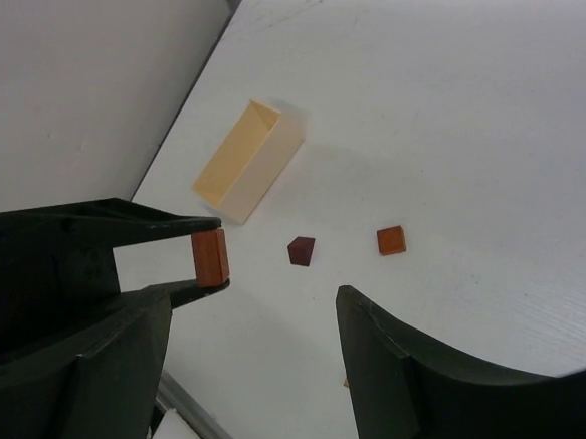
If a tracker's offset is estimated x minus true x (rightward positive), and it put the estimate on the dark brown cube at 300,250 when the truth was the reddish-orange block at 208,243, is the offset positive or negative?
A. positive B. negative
A.

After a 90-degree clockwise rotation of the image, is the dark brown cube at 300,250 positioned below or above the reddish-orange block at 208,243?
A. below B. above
A.

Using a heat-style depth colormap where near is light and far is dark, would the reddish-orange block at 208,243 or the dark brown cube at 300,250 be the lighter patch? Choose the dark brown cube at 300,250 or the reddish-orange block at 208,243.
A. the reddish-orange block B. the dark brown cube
A.

